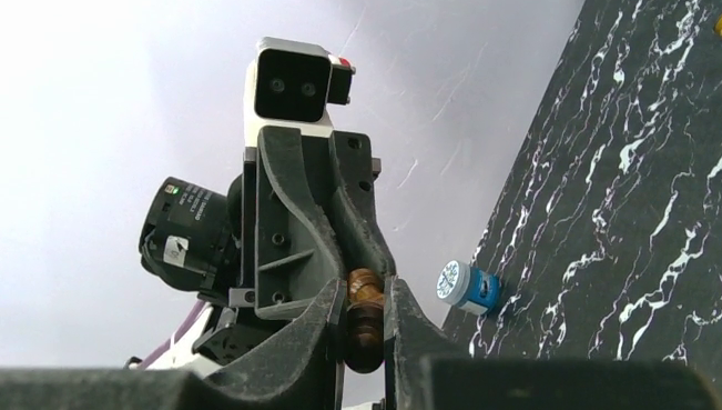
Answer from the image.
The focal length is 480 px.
[request] Give the depth of the spot at <378, 150> relative to the camera. Give it in cm.
[reply] 80.8 centimetres
[request] Give the depth of the spot at <138, 198> relative to the camera. Give it in cm.
[reply] 74.2 centimetres
[request] Give the depth of the spot at <128, 168> relative to the camera. Give it in cm.
[reply] 73.8 centimetres
[request] Give the depth of the spot at <298, 119> relative to the camera. Give it in cm.
[reply] 29.4 centimetres
[request] Give the depth of the spot at <663, 179> relative to the camera. Give it in cm.
[reply] 47.7 centimetres
[request] Give the depth of the spot at <282, 277> relative to the camera. Give it in cm.
[reply] 24.1 centimetres
